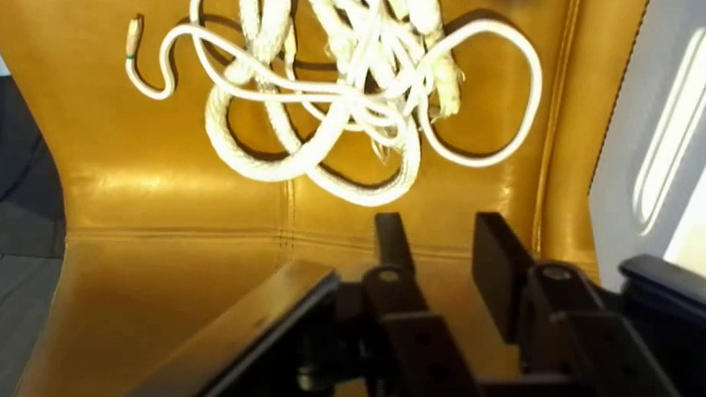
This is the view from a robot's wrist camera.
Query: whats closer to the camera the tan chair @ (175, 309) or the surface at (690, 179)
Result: surface at (690, 179)
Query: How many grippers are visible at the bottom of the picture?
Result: One
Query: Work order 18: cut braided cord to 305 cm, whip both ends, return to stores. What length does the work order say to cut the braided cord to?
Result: 305 cm
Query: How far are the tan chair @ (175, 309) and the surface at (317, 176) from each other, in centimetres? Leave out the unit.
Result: 16.9
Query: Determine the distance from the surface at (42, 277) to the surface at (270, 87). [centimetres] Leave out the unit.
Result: 153.2
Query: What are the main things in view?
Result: White ropes, a tan leather-like seat, a black gripper
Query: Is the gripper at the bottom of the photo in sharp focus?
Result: No, the gripper looks blurry.
